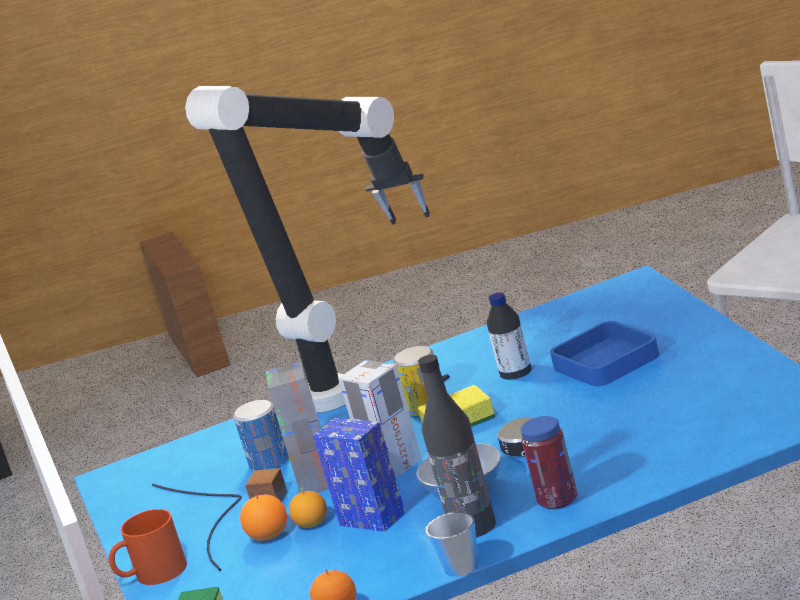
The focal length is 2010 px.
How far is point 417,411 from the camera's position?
360.3 cm

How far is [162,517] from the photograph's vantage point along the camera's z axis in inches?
130.79

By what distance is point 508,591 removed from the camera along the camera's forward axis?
4.533 meters

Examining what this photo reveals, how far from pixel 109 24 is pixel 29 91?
327 millimetres

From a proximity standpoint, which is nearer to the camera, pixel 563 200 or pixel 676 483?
pixel 676 483

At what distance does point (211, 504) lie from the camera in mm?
3499

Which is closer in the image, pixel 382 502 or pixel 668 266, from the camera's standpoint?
pixel 382 502

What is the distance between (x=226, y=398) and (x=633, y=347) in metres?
2.466

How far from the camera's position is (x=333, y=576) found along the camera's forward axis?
3.029 meters

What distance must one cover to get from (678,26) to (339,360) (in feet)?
5.002

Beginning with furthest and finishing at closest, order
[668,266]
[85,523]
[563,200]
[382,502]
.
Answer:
[563,200]
[668,266]
[85,523]
[382,502]

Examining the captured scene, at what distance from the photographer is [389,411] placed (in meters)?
3.388

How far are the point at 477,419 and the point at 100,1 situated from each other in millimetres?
3025

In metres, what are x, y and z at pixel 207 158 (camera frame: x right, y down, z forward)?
(-0.607, -0.446, 6.339)

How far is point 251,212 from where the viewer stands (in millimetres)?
3573

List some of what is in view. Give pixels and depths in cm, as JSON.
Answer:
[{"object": "mug", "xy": [150, 548], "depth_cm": 325.7}]

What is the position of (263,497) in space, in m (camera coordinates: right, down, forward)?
(-0.225, 0.325, 3.313)

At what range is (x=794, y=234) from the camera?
4800 mm
